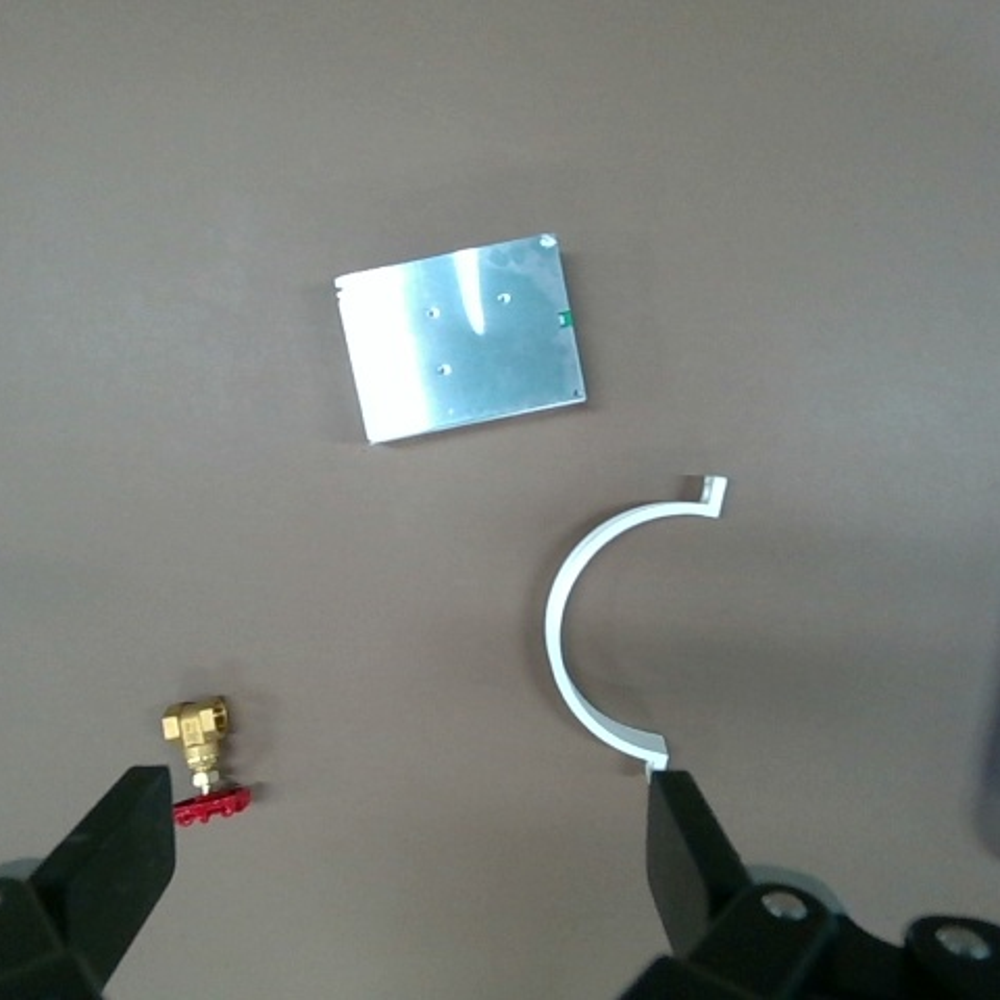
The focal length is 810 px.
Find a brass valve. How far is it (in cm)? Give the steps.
Position in the image: (192, 723)
Endpoints: (195, 703), (195, 788)
Size in pixels = 788 − 703 = 85 px
Physical size ≈ 5.5 cm
Distance = focal length × physical size / size in pixels = 810 × 5.5 / 85 = 52.4 cm
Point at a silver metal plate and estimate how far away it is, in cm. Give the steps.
Position in the image: (461, 338)
Endpoints: (352, 360), (572, 315)
Size in pixels = √((572 − 352)² + (360 − 315)²) = 225 px
Physical size ≈ 13.1 cm
Distance = focal length × physical size / size in pixels = 810 × 13.1 / 225 = 47.2 cm
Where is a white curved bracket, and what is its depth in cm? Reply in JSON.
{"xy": [632, 740], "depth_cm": 51.3}
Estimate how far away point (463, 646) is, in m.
0.53
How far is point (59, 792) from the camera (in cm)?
54.1
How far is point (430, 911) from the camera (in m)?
0.55
